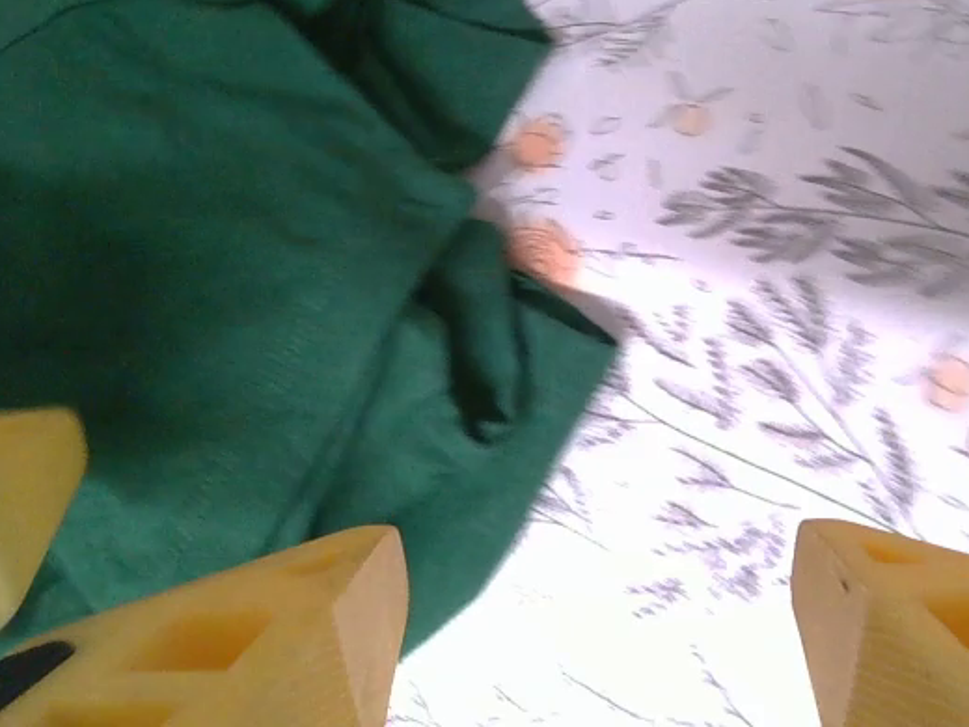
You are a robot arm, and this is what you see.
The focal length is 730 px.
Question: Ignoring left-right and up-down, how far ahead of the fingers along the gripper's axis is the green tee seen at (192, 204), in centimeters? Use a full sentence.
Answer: The approach-axis offset between the TCP and the green tee seen at (192, 204) is 11.3 centimeters.

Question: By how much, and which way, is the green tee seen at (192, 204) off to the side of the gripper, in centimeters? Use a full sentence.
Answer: The arm's lateral step to align the jaws with the green tee seen at (192, 204) is 10.6 centimeters to the left.

